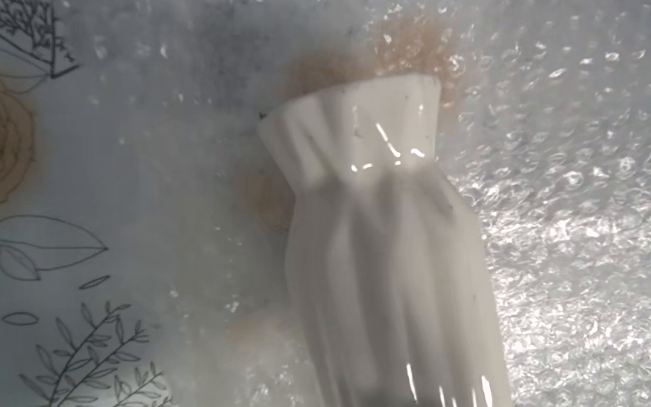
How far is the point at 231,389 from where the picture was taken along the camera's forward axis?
0.140m

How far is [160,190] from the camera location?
137mm

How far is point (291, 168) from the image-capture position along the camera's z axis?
0.136 m

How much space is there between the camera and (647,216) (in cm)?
15.7

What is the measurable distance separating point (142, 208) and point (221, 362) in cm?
5.2

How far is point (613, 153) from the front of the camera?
6.24 inches

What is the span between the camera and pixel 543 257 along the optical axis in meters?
0.152

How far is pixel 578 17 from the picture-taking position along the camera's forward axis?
0.588 feet

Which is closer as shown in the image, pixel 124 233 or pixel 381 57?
pixel 124 233

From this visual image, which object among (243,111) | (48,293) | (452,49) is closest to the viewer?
(48,293)

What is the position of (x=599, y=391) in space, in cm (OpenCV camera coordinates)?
(11.8, 7.6, 16.1)

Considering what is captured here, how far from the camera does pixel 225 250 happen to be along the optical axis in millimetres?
142

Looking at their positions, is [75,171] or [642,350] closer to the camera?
[75,171]

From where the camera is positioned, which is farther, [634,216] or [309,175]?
[634,216]

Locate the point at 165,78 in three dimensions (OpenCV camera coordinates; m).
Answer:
(-0.047, -0.034, 0.139)

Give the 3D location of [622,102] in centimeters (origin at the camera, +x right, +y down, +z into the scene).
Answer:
(12.5, -4.0, 16.6)

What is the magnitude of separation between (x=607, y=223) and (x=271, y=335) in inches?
5.34

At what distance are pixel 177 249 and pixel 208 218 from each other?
0.042ft

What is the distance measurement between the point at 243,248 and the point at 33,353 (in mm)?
62

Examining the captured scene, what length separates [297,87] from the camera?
0.152 metres

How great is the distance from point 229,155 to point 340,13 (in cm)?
6.3

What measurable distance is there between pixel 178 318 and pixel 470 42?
0.477ft

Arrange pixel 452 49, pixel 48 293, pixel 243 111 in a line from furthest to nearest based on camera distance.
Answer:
1. pixel 452 49
2. pixel 243 111
3. pixel 48 293
